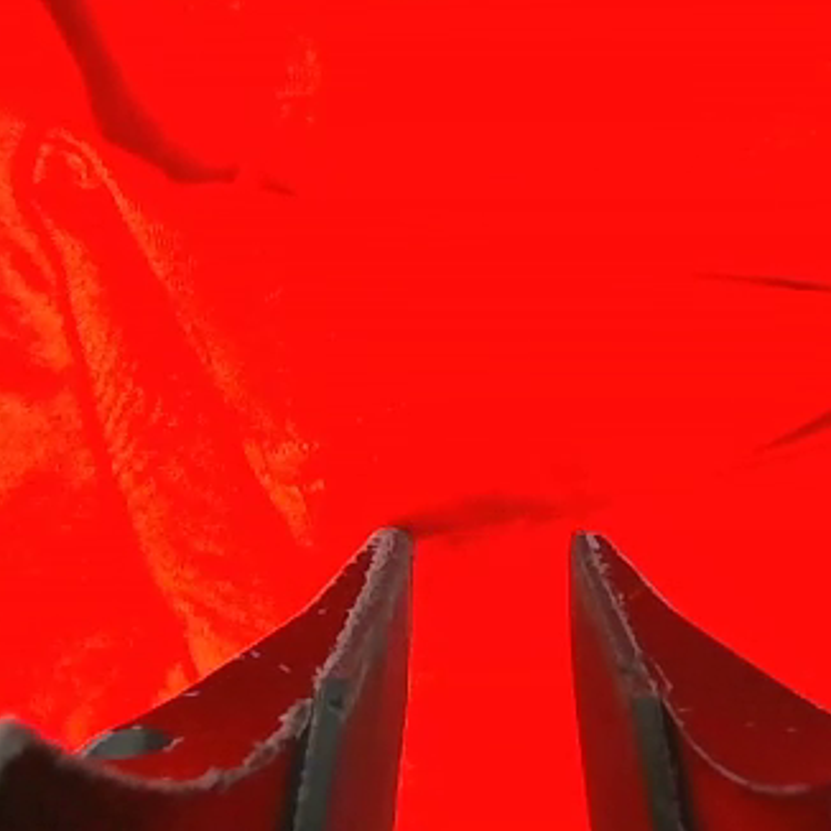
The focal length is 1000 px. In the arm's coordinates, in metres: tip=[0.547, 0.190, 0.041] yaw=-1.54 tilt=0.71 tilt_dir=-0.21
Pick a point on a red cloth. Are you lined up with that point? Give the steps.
Red cloth: at (197, 195)
Going straight down, the gripper lands at: (467, 521)
Gap right in the picture ≈ -0.040 m
Gap up in the picture ≈ 0.053 m
Picture right, in the arm's axes = (cos(yaw), sin(yaw)) = (cos(-1.54), sin(-1.54)) = (0.031, -1.000)
Picture up, in the arm's axes = (-sin(yaw), cos(yaw)) = (1.000, 0.031)
Move = gap right * picture right + gap up * picture up = -0.040 * (0.031, -1.000) + 0.053 * (1.000, 0.031) = (0.052, 0.042) m
New position = tip + move = (0.547, 0.190) + (0.052, 0.042) = (0.599, 0.232) m
Distance to move = sqrt(0.052^2 + 0.042^2) = 0.067 m
Lined up (within 0.02 m)? 0.067 >= 0.02, so no
